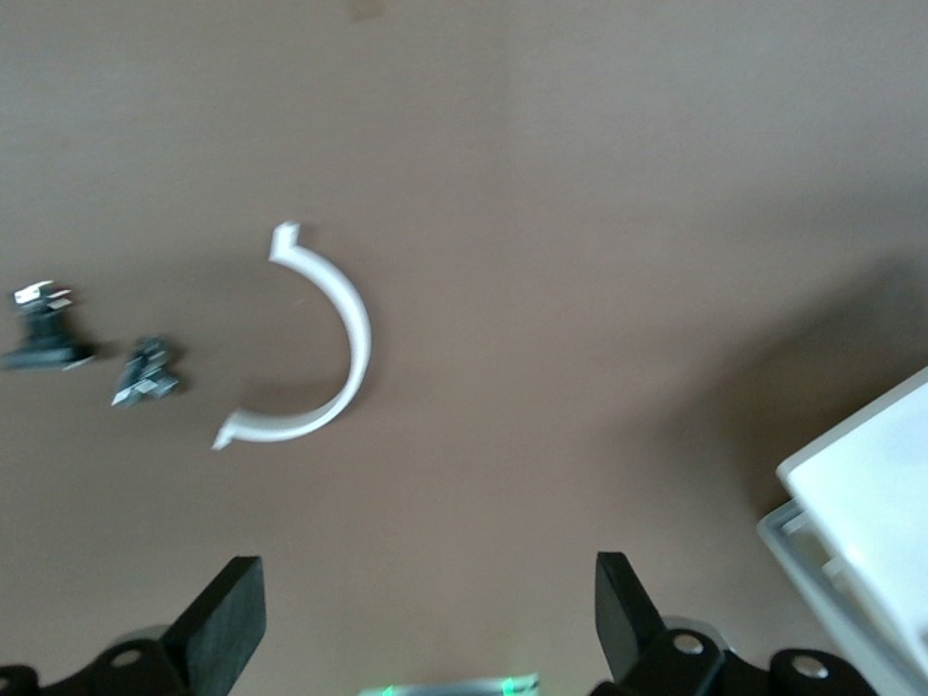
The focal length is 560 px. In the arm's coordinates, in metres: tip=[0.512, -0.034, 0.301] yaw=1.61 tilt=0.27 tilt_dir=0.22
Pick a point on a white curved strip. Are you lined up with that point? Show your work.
White curved strip: at (253, 427)
Spot straight below the gripper: (435, 299)
Gap right in the picture ≈ -0.158 m
Gap up in the picture ≈ -0.101 m
Picture right, in the arm's axes = (cos(yaw), sin(yaw)) = (cos(1.61), sin(1.61)) = (-0.039, 0.999)
Picture up, in the arm's axes = (-sin(yaw), cos(yaw)) = (-0.999, -0.039)
Move = gap right × picture right + gap up × picture up = -0.158 × (-0.039, 0.999) + (-0.101) × (-0.999, -0.039) = (0.107, -0.154) m
New position = tip + move = (0.512, -0.034) + (0.107, -0.154) = (0.619, -0.188) m
Distance to move = √(0.107² + (-0.154)²) = 0.188 m
Lined up (within 0.02 m)? 0.188 ≥ 0.02, so no
